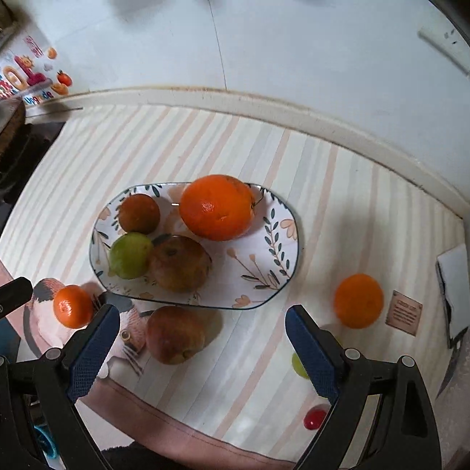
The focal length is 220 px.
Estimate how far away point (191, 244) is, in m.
0.24
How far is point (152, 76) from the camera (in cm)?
34.1
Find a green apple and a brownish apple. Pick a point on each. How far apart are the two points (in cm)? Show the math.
Green apple: at (130, 255), depth ≈ 24.7 cm
Brownish apple: at (180, 263), depth ≈ 22.8 cm
Difference in the image plane ≈ 6.0 cm
Depth difference = 24.7 - 22.8 = 1.9 cm
Straight-line distance = sqrt(difference in the image plane^2 + depth difference^2) = sqrt(6.0^2 + 1.9^2) = 6.3 cm
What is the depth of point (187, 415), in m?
0.23
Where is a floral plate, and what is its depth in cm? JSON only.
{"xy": [271, 278], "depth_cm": 24.9}
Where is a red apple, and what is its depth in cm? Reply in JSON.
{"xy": [174, 334], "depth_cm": 20.9}
